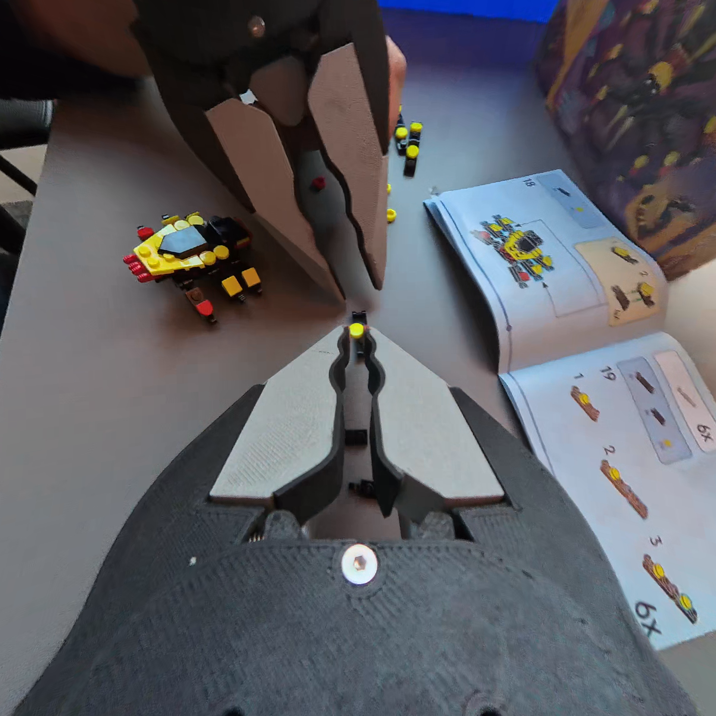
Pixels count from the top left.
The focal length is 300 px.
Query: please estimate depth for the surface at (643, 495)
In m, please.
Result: 0.15 meters
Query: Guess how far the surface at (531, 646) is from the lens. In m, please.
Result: 0.04 meters
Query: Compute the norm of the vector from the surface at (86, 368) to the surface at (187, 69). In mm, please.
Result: 157 millimeters
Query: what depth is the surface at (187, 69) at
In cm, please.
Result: 12 centimeters
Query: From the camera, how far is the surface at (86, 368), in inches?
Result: 7 inches
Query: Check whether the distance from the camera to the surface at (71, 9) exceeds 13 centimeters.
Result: yes
